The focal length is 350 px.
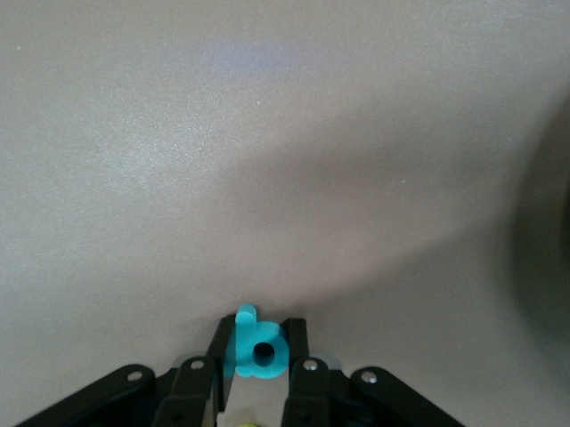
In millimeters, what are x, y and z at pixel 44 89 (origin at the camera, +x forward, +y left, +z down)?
(145, 103, -53)

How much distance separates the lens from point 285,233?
0.491 ft

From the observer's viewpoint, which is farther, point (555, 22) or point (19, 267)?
point (19, 267)

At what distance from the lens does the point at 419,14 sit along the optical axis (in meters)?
0.132

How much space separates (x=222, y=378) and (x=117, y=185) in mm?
92

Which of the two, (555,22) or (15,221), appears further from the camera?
(15,221)

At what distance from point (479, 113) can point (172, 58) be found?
0.126 m

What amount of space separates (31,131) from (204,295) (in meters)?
0.104

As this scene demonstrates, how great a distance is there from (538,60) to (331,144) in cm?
8.5

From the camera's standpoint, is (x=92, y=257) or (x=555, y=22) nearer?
(x=555, y=22)

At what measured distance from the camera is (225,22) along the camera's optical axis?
13.6 cm

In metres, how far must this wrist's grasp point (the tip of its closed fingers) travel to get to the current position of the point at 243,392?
0.028

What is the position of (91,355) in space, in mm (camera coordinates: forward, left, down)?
(165, 95, 68)

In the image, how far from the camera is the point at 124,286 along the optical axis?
15.8 cm

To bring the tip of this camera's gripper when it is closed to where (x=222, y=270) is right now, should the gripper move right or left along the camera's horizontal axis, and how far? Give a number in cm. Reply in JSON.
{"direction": "left", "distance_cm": 1.8}

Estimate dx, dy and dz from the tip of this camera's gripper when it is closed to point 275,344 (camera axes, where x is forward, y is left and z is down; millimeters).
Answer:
(-17, -6, -4)

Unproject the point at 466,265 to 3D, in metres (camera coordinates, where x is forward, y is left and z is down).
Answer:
(0.148, -0.077, 0.022)

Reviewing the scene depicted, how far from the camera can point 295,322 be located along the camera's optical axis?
152 mm

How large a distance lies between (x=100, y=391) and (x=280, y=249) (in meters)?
0.081

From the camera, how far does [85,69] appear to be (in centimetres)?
14.2

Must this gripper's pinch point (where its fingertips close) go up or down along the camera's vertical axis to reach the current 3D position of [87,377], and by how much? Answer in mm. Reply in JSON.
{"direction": "down", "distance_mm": 20}

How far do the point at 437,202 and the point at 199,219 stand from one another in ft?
0.335

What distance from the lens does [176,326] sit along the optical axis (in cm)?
16.0

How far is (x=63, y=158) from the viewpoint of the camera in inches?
5.89

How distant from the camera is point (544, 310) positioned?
149mm
